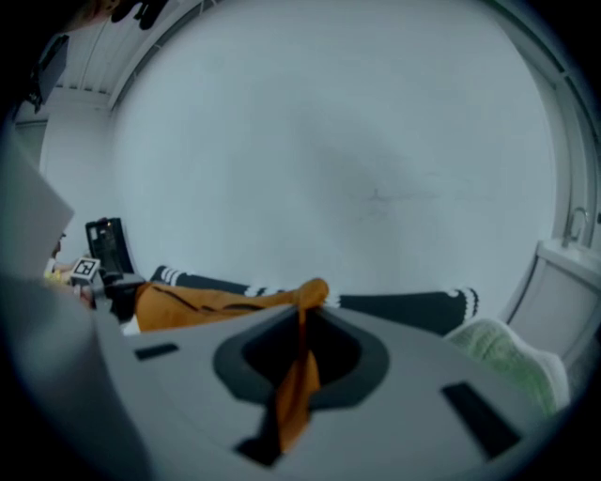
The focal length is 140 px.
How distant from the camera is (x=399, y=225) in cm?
34.2

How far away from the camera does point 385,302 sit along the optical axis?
359 millimetres

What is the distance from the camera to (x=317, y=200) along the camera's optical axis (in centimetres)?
37.9

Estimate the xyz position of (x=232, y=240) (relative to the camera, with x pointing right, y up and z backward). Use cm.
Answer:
(-25.6, -1.6, -47.1)

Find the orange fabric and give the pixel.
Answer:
(299, 375)

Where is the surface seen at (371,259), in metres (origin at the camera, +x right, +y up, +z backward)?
(0.190, -0.069, -0.378)

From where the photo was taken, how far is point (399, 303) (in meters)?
0.345

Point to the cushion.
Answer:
[215,302]

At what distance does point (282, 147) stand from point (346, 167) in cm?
19.1

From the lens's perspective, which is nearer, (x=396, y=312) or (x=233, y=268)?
(x=396, y=312)

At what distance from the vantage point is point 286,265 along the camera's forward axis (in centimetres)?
44.2

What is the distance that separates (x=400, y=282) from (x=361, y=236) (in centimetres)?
19.5

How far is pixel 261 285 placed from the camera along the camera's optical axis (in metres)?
0.482

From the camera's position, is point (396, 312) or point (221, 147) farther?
point (221, 147)

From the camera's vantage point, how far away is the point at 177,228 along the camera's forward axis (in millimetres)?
546

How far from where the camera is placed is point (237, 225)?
45.5cm

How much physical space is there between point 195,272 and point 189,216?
271 mm

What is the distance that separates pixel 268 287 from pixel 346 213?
0.354 meters
